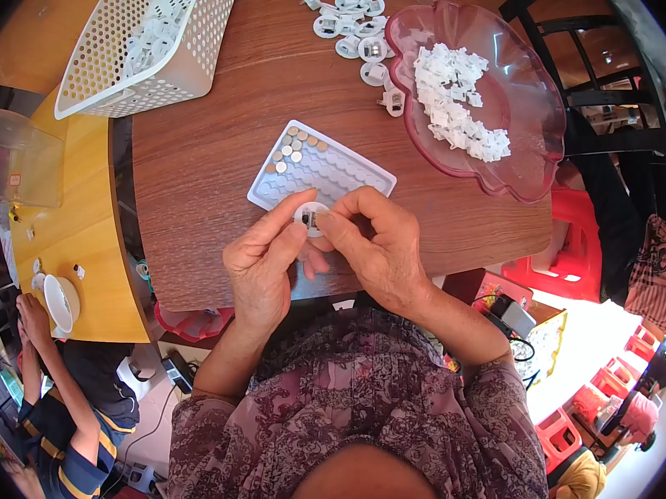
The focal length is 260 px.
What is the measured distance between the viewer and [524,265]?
729 millimetres

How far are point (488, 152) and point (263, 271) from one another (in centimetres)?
27.9

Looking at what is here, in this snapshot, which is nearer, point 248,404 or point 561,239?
point 248,404

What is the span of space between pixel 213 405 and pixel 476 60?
54.1 centimetres

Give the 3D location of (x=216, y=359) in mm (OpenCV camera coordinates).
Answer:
(-133, 127, 254)

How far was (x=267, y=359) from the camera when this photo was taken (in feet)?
1.21

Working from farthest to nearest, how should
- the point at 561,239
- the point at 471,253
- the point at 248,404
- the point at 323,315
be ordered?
1. the point at 561,239
2. the point at 323,315
3. the point at 471,253
4. the point at 248,404

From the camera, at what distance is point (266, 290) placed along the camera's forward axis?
196 millimetres

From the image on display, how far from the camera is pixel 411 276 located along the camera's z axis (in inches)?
7.49

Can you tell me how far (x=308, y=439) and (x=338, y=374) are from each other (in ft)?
0.26

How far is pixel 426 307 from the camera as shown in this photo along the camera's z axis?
0.686 ft

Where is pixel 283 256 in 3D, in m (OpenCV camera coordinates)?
(-0.039, 0.006, 0.196)

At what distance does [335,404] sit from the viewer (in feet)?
0.71

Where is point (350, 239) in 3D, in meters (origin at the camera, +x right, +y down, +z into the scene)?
(0.013, -0.008, 0.194)

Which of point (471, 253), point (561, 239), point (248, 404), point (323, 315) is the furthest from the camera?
point (561, 239)

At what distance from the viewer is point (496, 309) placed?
1.635 ft

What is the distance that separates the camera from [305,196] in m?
0.21

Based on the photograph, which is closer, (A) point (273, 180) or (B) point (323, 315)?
(A) point (273, 180)

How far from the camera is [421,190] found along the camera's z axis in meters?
0.27

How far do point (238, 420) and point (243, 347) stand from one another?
0.08 meters

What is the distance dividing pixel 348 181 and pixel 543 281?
816mm

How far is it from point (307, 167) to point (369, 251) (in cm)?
12.3
